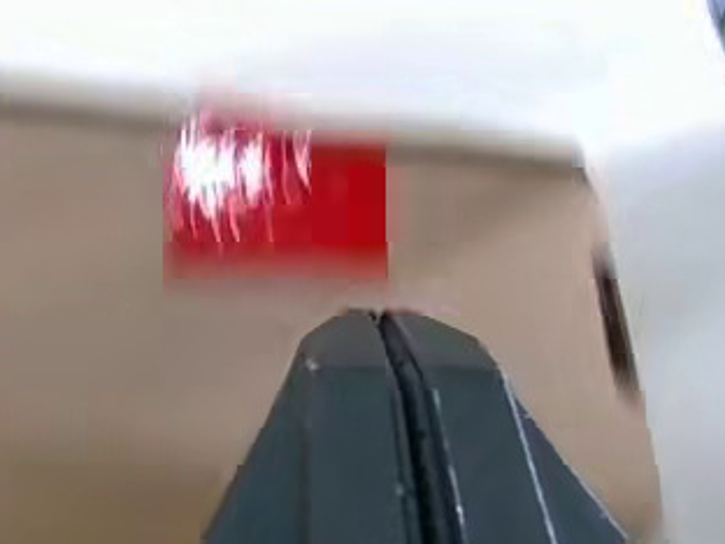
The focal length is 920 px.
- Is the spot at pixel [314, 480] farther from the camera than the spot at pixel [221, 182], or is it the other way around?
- The spot at pixel [221, 182].
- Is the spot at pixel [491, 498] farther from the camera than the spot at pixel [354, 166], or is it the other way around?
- The spot at pixel [354, 166].
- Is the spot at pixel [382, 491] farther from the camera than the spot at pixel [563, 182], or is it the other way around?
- The spot at pixel [563, 182].
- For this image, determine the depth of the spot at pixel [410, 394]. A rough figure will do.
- 3 inches.
